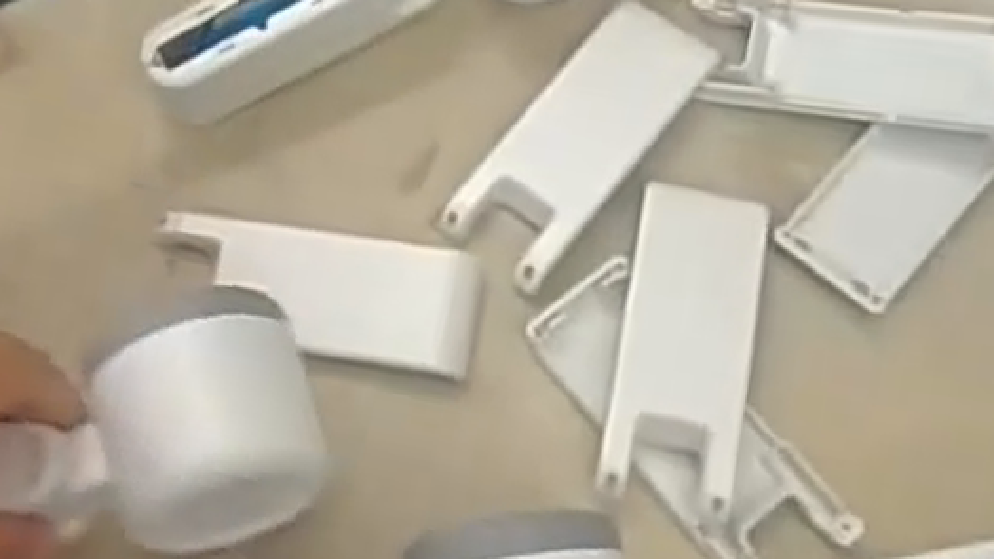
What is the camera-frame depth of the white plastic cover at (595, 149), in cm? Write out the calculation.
Edges: (650, 7), (461, 242)
Actual size across the line of sight ≈ 9.5 cm
Size in the image = √((650 − 461)² + (242 − 7)²) = 302 px
Focal length ≈ 1360 px
Distance = focal length × actual size ÷ size in the image = 1360 × 9.5 ÷ 302 = 42.8 cm
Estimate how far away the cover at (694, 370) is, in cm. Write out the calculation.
Edges: (668, 184), (617, 495)
Actual size across the line of sight ≈ 9.4 cm
Size in the image = √((668 − 617)² + (495 − 184)²) = 315 px
Distance = focal length × actual size ÷ size in the image = 1360 × 9.4 ÷ 315 = 40.6 cm
